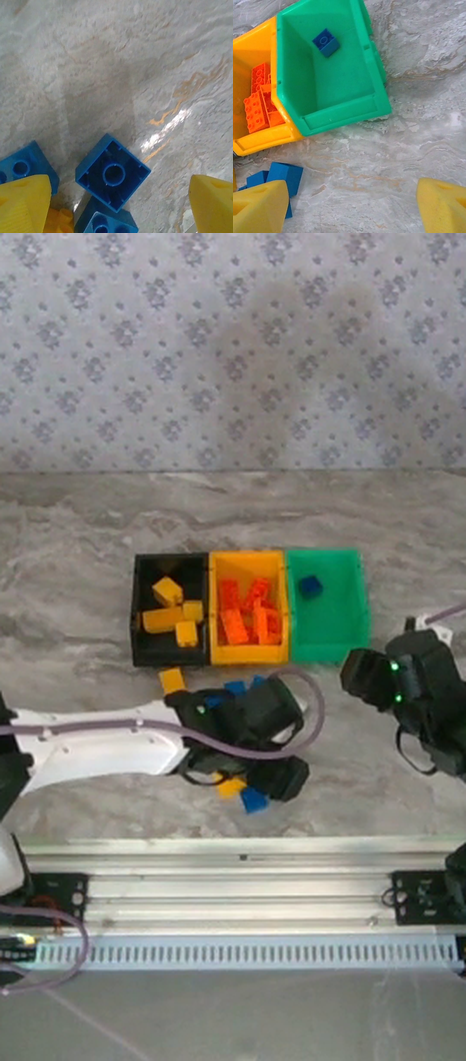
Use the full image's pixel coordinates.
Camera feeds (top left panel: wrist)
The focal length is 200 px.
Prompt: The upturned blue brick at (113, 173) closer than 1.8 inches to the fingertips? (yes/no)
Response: yes

